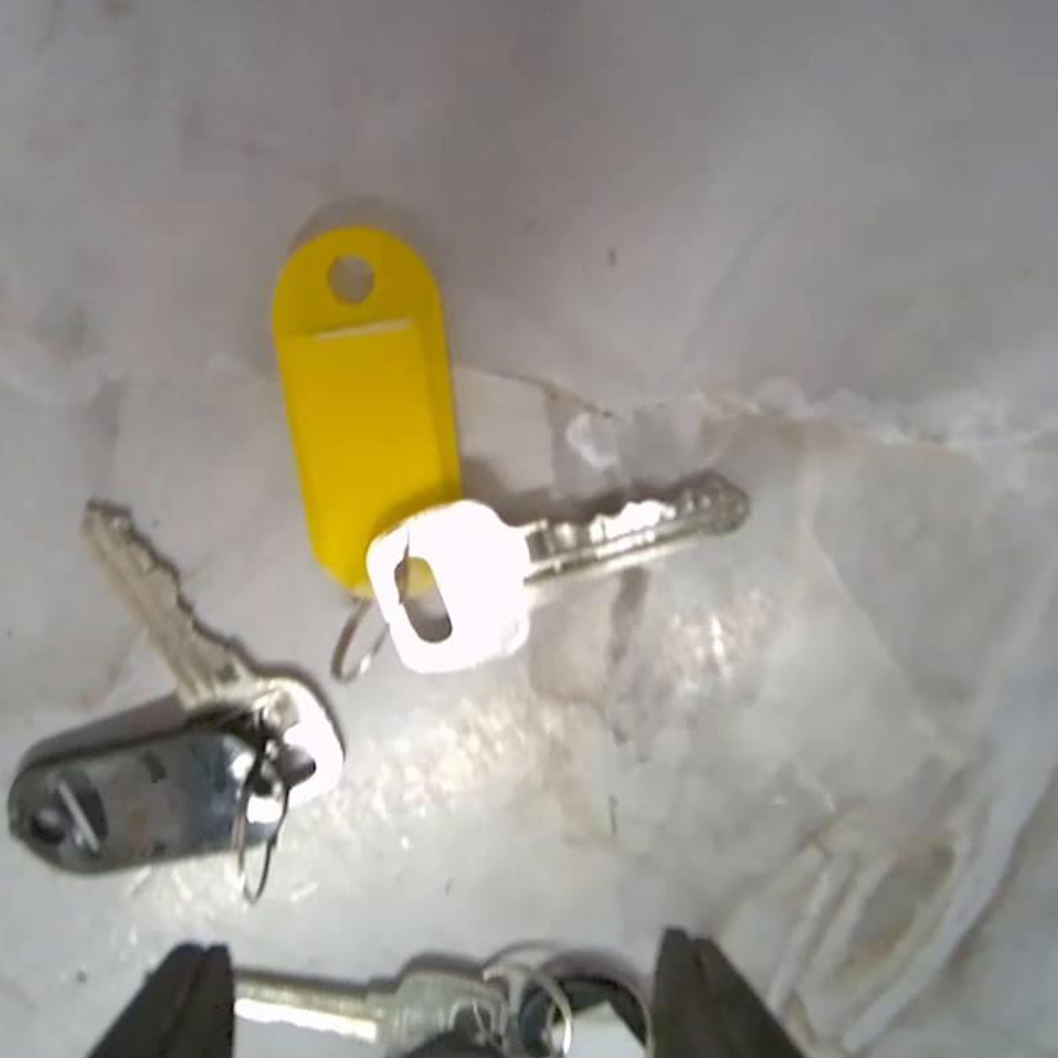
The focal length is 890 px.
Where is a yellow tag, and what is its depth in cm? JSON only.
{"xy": [355, 294], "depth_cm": 11.6}
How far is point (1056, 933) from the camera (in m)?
0.145
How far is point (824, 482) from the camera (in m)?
0.122
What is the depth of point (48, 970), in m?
0.159
